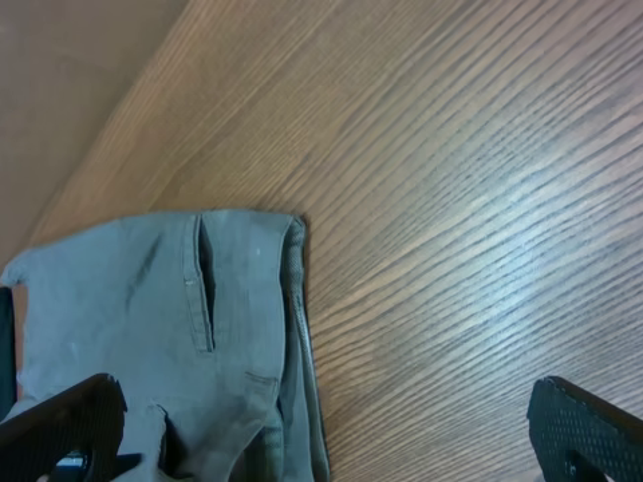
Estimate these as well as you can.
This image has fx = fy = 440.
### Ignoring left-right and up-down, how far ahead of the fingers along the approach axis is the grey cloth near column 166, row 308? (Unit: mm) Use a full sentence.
For the fingertips to be even with the grey cloth, the arm must advance 315 millimeters.

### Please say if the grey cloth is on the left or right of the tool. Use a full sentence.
To bring the tool in line with the grey cloth, nudge it left.

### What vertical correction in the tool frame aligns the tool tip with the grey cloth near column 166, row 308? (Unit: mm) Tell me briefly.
Move 187 millimeters down.

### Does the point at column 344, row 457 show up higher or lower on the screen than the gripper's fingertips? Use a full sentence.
In the picture, the point at column 344, row 457 appears lower than the gripper's fingertips.

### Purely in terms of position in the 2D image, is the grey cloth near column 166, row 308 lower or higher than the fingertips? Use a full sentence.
The grey cloth near column 166, row 308 is higher in the 2D image.

